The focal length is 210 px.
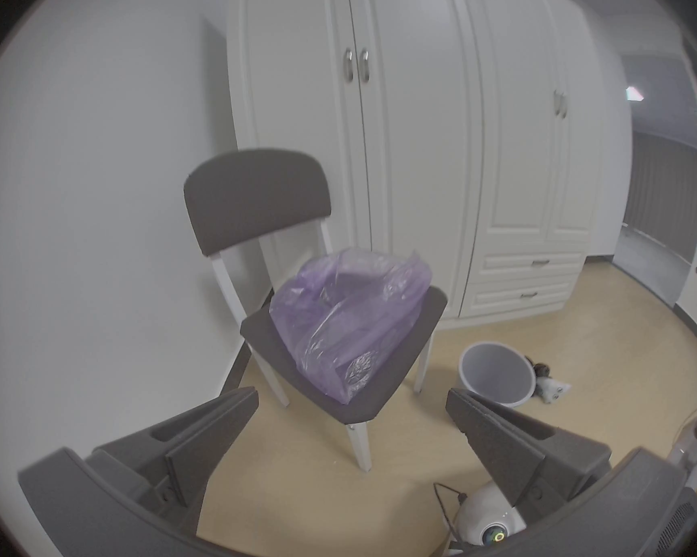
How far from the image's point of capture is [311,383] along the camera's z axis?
29.2 cm

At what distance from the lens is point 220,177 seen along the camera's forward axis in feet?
1.201

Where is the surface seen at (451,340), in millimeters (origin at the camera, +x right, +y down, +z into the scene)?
(477, 285, 885)

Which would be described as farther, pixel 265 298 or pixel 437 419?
pixel 265 298

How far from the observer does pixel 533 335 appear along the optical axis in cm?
81.2

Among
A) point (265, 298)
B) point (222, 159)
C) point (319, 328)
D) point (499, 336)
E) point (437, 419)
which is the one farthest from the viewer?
point (265, 298)

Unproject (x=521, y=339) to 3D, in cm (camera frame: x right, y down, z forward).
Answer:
(84.1, 28.8, 80.7)

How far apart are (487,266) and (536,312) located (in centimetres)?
54.9

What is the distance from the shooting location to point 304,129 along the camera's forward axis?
545 millimetres

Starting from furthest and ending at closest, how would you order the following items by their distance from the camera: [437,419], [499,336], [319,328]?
1. [499,336]
2. [437,419]
3. [319,328]

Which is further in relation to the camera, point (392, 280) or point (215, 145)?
point (215, 145)

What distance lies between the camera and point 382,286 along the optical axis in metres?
0.379

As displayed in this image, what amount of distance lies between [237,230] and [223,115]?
0.820 metres

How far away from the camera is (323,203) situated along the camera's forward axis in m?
0.590

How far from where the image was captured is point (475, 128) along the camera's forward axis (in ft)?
1.743

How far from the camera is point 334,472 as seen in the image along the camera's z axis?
468 mm

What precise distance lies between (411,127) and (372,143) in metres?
0.131

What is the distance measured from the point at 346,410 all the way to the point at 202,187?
0.465m

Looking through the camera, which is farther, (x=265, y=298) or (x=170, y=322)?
(x=265, y=298)

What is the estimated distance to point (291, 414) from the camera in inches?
25.70

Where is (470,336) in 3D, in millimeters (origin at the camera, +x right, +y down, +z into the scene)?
(582, 274, 890)

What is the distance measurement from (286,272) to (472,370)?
74.8 cm

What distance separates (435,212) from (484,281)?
0.399 m
